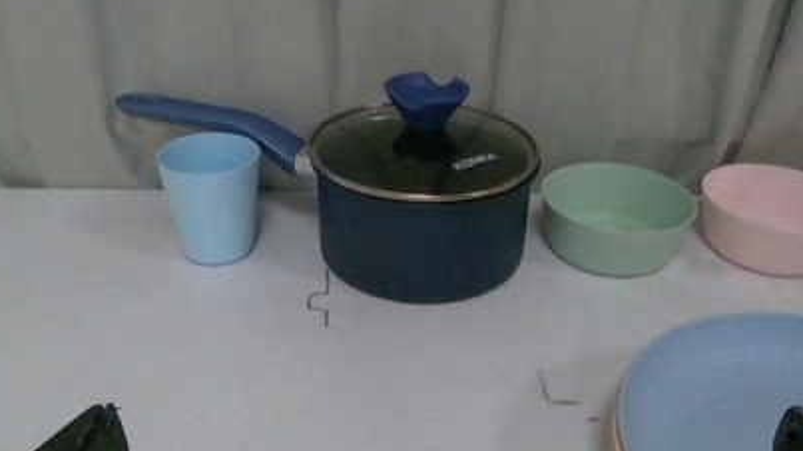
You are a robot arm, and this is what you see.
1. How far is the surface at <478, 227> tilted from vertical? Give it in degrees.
4
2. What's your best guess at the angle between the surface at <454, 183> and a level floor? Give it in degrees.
6
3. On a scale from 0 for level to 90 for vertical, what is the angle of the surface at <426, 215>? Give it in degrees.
87
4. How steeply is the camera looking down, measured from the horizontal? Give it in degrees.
30
